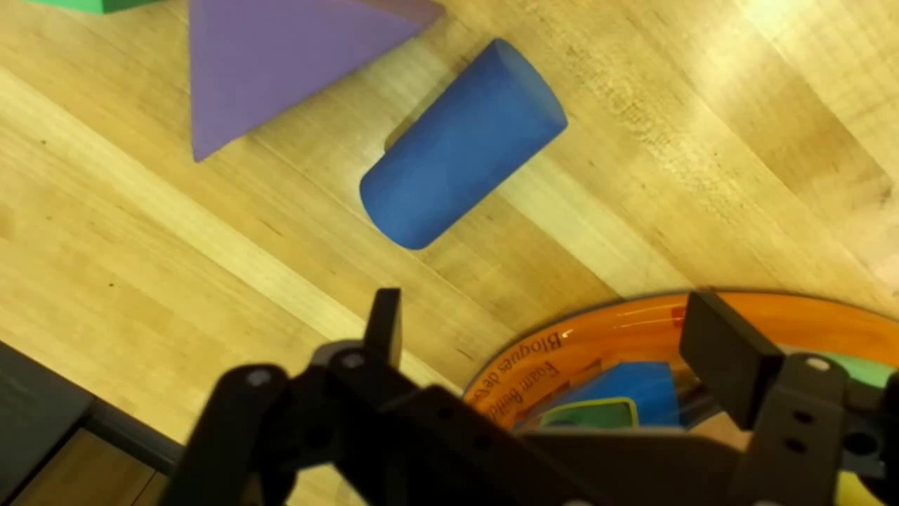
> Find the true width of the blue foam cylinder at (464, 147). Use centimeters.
3.8
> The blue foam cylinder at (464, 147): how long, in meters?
0.081
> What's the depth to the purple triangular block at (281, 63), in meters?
0.169
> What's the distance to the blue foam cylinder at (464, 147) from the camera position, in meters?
0.176
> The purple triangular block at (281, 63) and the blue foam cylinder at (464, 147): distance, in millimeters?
66
